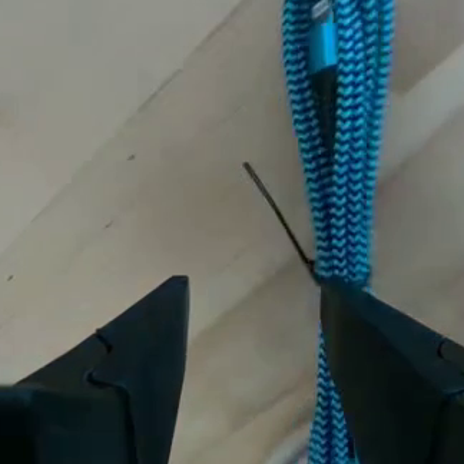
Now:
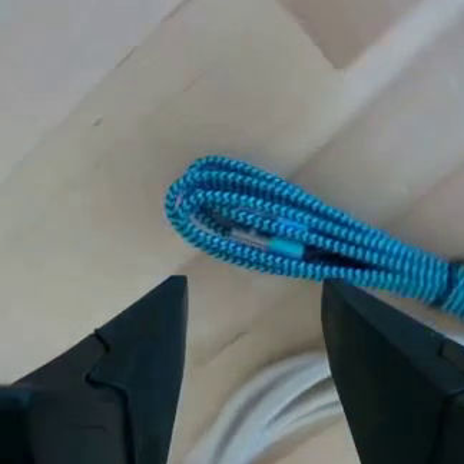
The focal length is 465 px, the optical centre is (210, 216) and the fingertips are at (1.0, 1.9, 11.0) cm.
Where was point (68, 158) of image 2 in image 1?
[102, 193]
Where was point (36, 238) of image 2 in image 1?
[71, 276]
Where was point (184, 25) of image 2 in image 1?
[220, 50]
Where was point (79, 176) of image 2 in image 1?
[114, 212]
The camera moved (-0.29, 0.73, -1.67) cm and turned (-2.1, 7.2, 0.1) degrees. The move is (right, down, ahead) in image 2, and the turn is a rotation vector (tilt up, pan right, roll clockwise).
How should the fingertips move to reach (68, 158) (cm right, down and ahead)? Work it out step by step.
Same point in image 1: (102, 193)
Lens distortion: small
Corrected for the turn = (102, 193) rotated by (2.1, -7.2, -0.1) degrees = (38, 175)
Disparity in x = 38 - 68 = -30 px
Pixels from centre = 38 - 210 = -172 px
Depth = (focal length × move right - pixels from centre × move ahead) / disparity = (465 × (-0.29) - (-172) × (-1.67)) / (-30) = (-134.85 - 287.24) / (-30) = -422.09 / (-30) = 14.1 cm
Right of the camera = (x - centre x) × depth / focal length = (68 - 210) × 14.1 / 465 = -4.3 cm
Down from the camera = (y - centre y) × depth / focal length = (158 - 216) × 14.1 / 465 = -1.8 cm
From the fingertips = (right, down, depth) - fingertips = (-4.3, -1.8, 14.1) - (1.0, 1.9, 11.0) = (-5.3, -3.7, 3.1) cm
Between the fingers? no
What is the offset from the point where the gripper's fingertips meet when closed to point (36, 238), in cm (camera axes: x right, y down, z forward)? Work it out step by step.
Same point in image 1: (71, 276)
Lens distortion: small
Corrected for the turn = (71, 276) rotated by (2.1, -7.2, -0.1) degrees = (5, 261)
Disparity in x = 5 - 36 = -31 px
Pixels from centre = 5 - 210 = -205 px
Depth = (focal length × move right - pixels from centre × move ahead) / disparity = (465 × (-0.29) - (-205) × (-1.67)) / (-31) = (-134.85 - 342.35) / (-31) = -477.2 / (-31) = 15.4 cm
Right of the camera = (x - centre x) × depth / focal length = (36 - 210) × 15.4 / 465 = -5.8 cm
Down from the camera = (y - centre y) × depth / focal length = (238 - 216) × 15.4 / 465 = 0.7 cm
From the fingertips = (right, down, depth) - fingertips = (-5.8, 0.7, 15.4) - (1.0, 1.9, 11.0) = (-6.8, -1.2, 4.4) cm
Between the fingers? no
